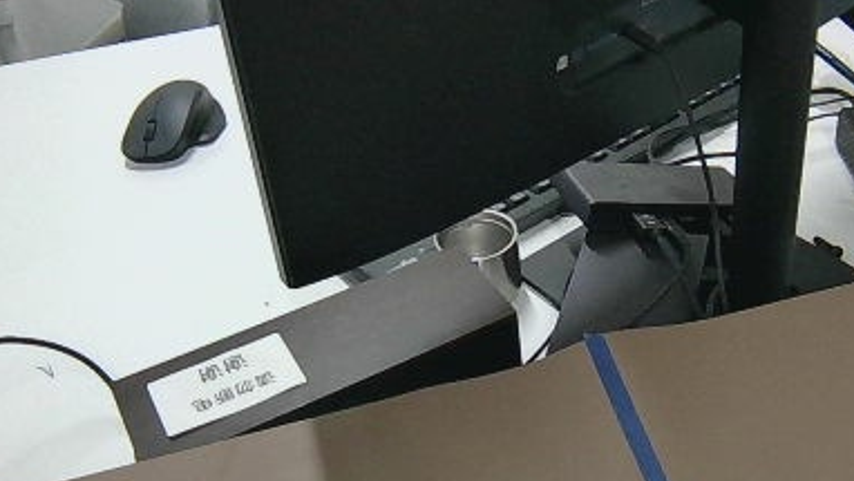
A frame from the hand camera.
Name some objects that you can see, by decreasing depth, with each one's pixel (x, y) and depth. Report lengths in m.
- black computer mouse: [175, 117]; 0.889 m
- metal cup: [490, 238]; 0.719 m

